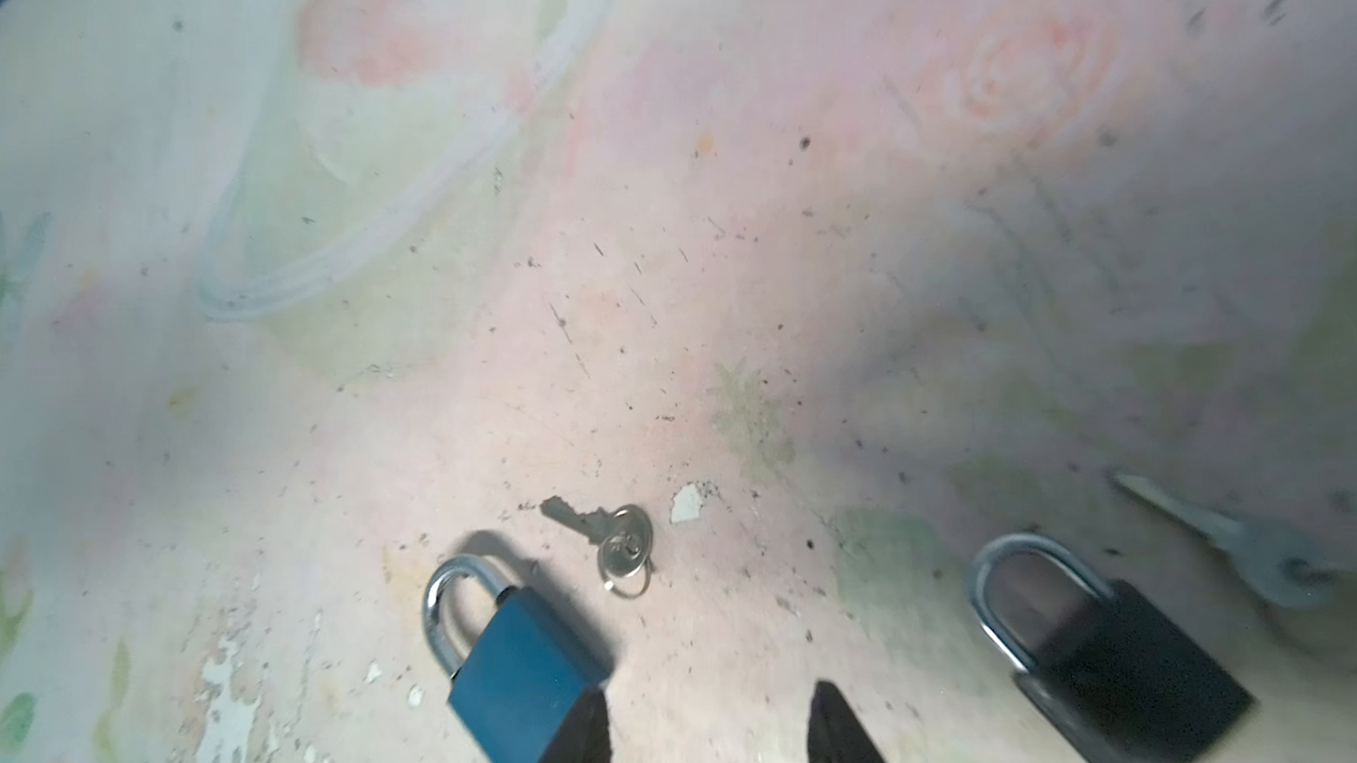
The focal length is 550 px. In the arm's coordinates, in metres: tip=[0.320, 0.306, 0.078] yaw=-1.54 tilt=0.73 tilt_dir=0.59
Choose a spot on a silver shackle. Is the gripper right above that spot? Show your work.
Silver shackle: at (1023, 543)
Spot straight below the gripper: (796, 623)
Error right in the image: about 0.057 m
Error up in the image: about 0.022 m
Image right, in the arm's axes = (cos(yaw), sin(yaw)) = (cos(-1.54), sin(-1.54)) = (0.031, -1.000)
Image up, in the arm's axes = (-sin(yaw), cos(yaw)) = (1.000, 0.031)
Move = error right * image right + error up * image up = 0.057 * (0.031, -1.000) + 0.022 * (1.000, 0.031) = (0.024, -0.056) m
Target = tip + move = (0.320, 0.306) + (0.024, -0.056) = (0.344, 0.250) m
Length of the move = sqrt(0.024^2 + (-0.056)^2) = 0.061 m
Lined up (within 0.02 m)? 0.061 >= 0.02, so no
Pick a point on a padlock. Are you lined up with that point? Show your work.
Padlock: at (1127, 687)
Spot straight below the gripper: (796, 623)
Error right in the image: about 0.072 m
Error up in the image: about -0.003 m
Image right, in the arm's axes = (cos(yaw), sin(yaw)) = (cos(-1.54), sin(-1.54)) = (0.031, -1.000)
Image up, in the arm's axes = (-sin(yaw), cos(yaw)) = (1.000, 0.031)
Move = error right * image right + error up * image up = 0.072 * (0.031, -1.000) + (-0.003) * (1.000, 0.031) = (-0.001, -0.072) m
Target = tip + move = (0.320, 0.306) + (-0.001, -0.072) = (0.319, 0.234) m
Length of the move = sqrt((-0.001)^2 + (-0.072)^2) = 0.072 m
Lined up (within 0.02 m)? 0.072 >= 0.02, so no
